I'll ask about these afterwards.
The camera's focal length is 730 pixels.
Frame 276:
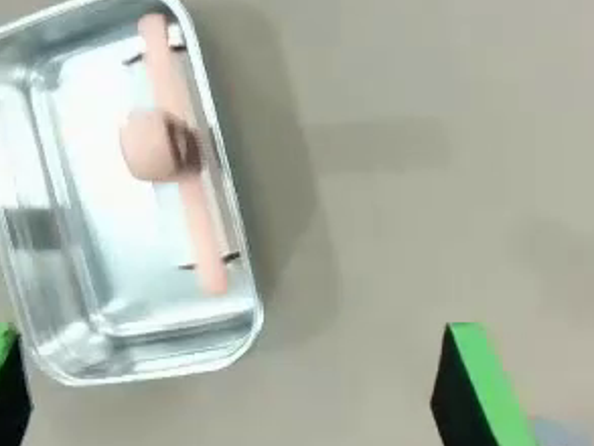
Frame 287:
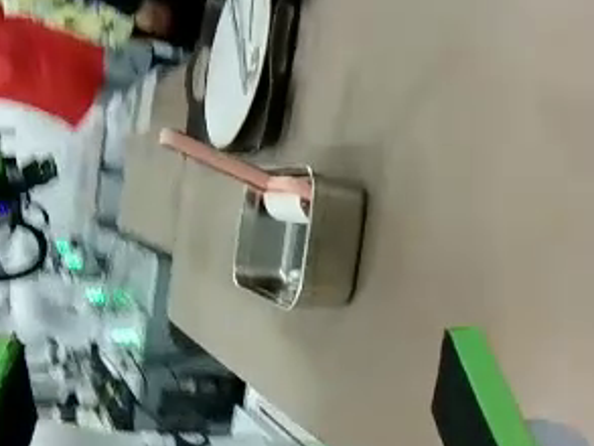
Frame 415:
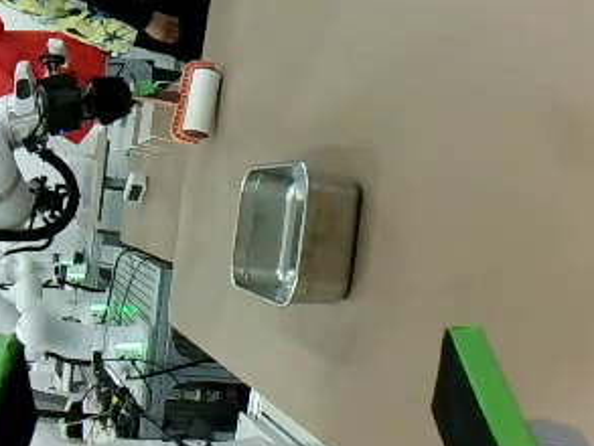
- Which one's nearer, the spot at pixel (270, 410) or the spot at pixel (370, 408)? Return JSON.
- {"result": "spot at pixel (370, 408)"}
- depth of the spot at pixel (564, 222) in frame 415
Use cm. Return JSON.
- {"result_cm": 40.2}
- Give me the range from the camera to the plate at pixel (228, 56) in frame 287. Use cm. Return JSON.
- {"result_cm": 104.8}
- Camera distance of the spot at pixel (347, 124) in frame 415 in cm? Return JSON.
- {"result_cm": 68.4}
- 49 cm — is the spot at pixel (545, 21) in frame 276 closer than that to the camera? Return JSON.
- {"result": true}
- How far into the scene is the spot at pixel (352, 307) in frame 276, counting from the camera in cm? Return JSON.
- {"result_cm": 38.2}
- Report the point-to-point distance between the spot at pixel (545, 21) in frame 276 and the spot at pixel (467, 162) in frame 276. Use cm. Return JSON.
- {"result_cm": 8.1}
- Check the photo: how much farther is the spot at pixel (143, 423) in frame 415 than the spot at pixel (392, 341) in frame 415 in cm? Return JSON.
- {"result_cm": 148.7}
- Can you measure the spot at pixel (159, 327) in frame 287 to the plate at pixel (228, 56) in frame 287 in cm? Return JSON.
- {"result_cm": 116.1}
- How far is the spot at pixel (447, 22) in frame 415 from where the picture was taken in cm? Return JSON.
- {"result_cm": 53.9}
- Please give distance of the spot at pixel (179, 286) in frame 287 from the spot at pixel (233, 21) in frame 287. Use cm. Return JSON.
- {"result_cm": 43.1}
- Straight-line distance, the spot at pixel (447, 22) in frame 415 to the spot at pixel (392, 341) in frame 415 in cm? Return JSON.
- {"result_cm": 24.5}
